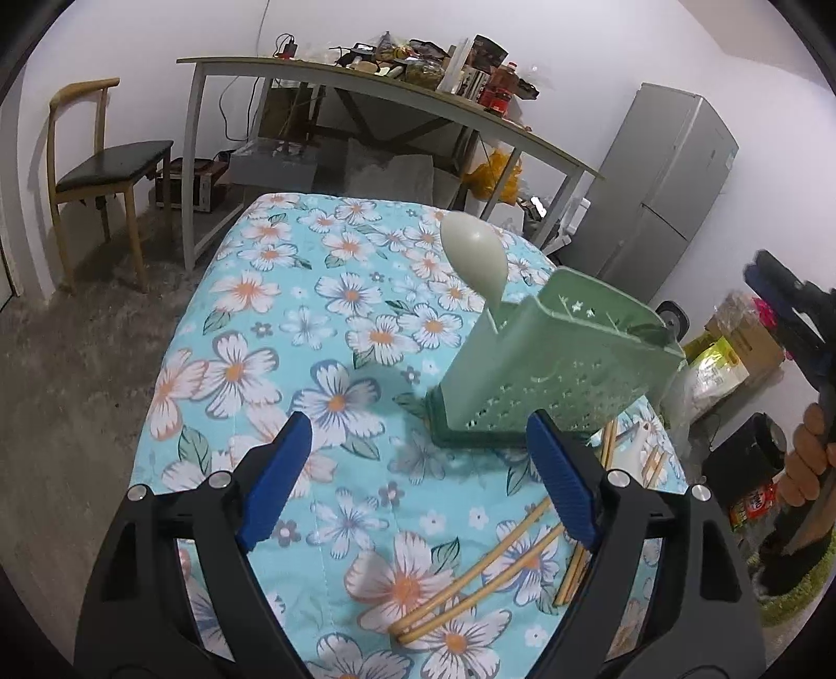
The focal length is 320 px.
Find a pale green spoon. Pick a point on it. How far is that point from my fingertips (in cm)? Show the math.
Where the fingertips would meet: at (419, 416), depth: about 13.1 cm
Pale green spoon: at (473, 253), depth: about 18.7 cm
Forward = object depth - fingertip depth = 18.7 - 13.1 = 5.6 cm
Right of the fingertips: about 3.2 cm
Down from the fingertips: about -8.3 cm
Total distance = sqrt(forward^2 + right^2 + down^2) = sqrt(5.6^2 + 3.2^2 + (-8.3)^2) = 10.5 cm
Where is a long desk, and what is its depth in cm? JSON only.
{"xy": [397, 91], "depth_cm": 60.4}
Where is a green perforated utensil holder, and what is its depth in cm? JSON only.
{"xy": [553, 366], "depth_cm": 18.5}
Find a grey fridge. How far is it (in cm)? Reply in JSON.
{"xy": [662, 192], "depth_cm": 136.3}
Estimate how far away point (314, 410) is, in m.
0.217
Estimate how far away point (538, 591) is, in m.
0.161
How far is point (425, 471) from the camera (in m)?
0.213
